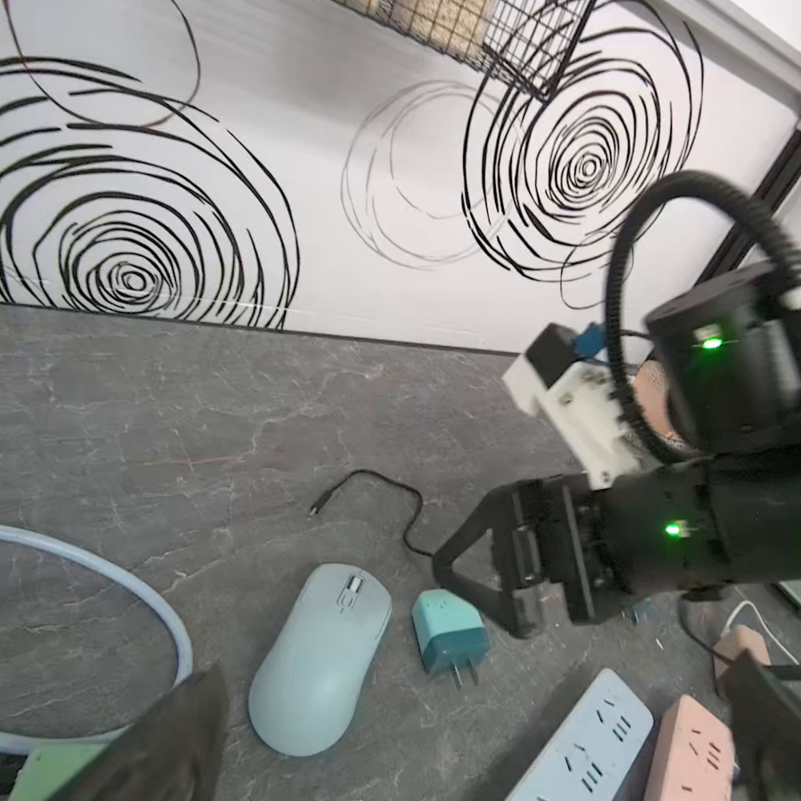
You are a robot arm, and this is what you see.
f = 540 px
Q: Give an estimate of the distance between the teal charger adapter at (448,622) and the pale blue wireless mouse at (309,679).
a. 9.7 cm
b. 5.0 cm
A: a.
